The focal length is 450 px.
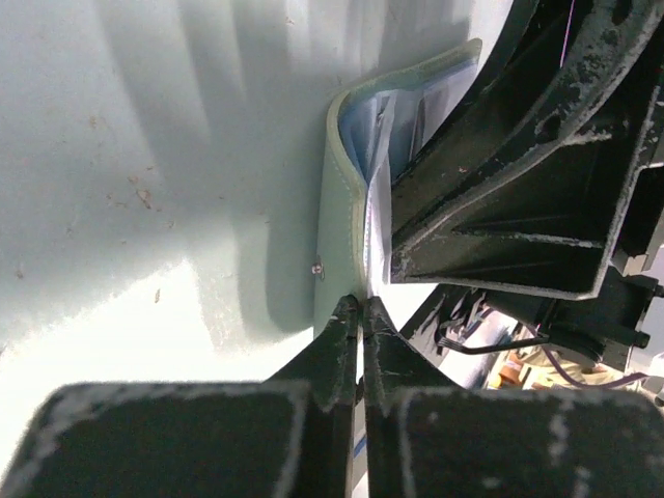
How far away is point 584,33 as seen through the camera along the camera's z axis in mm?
112

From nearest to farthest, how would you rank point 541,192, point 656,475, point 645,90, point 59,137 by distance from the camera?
point 656,475 < point 59,137 < point 645,90 < point 541,192

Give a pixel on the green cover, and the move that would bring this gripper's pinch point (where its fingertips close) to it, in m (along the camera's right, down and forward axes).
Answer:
(335, 208), offset (-0.009, -0.033, 0.000)

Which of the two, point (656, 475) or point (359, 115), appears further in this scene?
point (359, 115)

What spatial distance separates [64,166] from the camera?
91 millimetres

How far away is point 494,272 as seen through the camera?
164 millimetres

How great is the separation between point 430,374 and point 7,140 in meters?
0.086

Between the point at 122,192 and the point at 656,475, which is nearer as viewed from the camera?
the point at 656,475

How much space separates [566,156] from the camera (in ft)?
0.446

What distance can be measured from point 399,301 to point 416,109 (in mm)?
143

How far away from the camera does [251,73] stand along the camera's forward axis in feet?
0.389

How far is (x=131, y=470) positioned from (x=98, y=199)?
8.1 centimetres

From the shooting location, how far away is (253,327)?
0.546 feet

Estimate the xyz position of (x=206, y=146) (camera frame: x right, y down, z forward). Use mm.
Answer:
(-32, -26, 117)

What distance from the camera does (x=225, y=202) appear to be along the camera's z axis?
130 millimetres

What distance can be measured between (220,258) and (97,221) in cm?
4.1

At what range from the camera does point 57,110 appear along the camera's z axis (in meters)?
0.086

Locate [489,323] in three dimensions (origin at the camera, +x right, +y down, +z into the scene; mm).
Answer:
(191, 90, 526)
